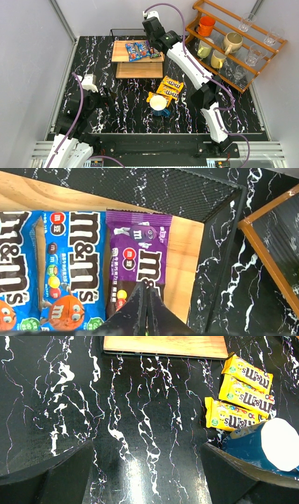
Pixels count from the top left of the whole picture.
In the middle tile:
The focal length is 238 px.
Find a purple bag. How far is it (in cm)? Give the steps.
Position in the image: (137, 261)
Opposite edges: (110, 263), (166, 262)
Apparent size = √((166 - 110)² + (263 - 262)²) = 56 px
Real size ≈ 5.2 cm
Distance = focal length × real size / apparent size = 238 × 5.2 / 56 = 22.1 cm
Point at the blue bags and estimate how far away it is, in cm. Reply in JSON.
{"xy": [2, 270], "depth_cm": 19.6}
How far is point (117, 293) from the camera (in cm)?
21.2
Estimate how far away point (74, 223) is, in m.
0.213
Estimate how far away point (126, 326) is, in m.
0.081
